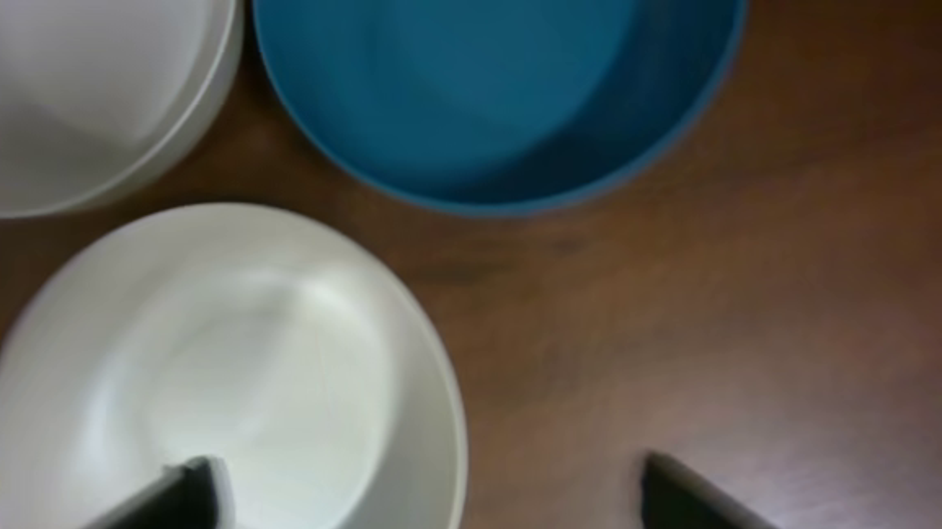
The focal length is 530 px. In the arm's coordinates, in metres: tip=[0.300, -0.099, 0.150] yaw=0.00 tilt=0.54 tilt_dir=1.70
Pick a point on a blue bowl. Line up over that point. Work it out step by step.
Blue bowl: at (493, 105)
Where the gripper would land: (440, 406)
Gap right in the image: about 0.026 m
Gap up in the image: about 0.145 m
Image right, in the arm's axes = (cos(yaw), sin(yaw)) = (cos(0.00), sin(0.00)) = (1.000, 0.000)
Image up, in the arm's axes = (-sin(yaw), cos(yaw)) = (0.000, 1.000)
Move = gap right * image right + gap up * image up = 0.026 * (1.000, 0.000) + 0.145 * (0.000, 1.000) = (0.026, 0.145) m
Target = tip + move = (0.300, -0.099) + (0.026, 0.145) = (0.326, 0.046) m
Distance to move = sqrt(0.026^2 + 0.145^2) = 0.147 m
Already lined up (within 0.02 m)? 0.147 >= 0.02, so no
